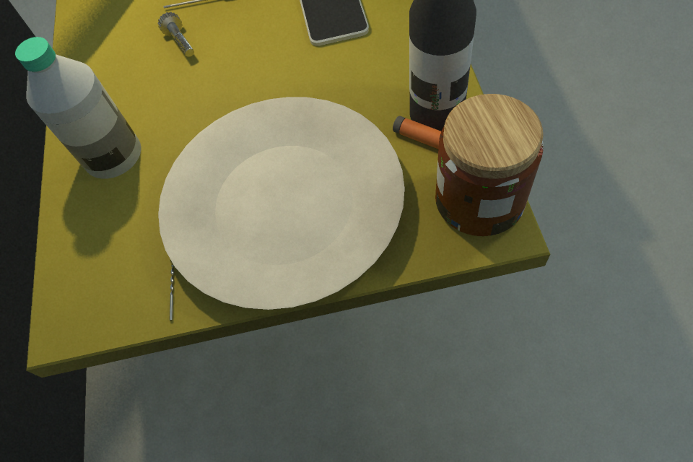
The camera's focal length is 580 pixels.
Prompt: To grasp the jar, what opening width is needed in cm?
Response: 8.4

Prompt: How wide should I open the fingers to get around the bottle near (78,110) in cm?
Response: 6.7

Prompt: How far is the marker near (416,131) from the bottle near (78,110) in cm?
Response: 33.6

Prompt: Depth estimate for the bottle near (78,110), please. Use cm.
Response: 55.3

